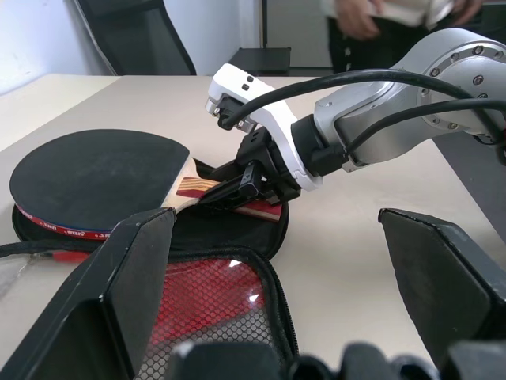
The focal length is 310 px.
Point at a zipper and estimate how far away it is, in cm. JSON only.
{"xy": [281, 298], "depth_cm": 22.0}
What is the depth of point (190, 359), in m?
0.05
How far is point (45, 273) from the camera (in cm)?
25.9
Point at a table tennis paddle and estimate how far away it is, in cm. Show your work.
Location: (87, 180)
Edges: (20, 211), (187, 149)
Size in the image = √((187 - 20)² + (211 - 149)²) = 178 px
Real size ≈ 16.3 cm
Distance from the camera = focal length × real size / size in the image = 310 × 16.3 / 178 = 28.4 cm
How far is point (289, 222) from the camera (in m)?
0.30
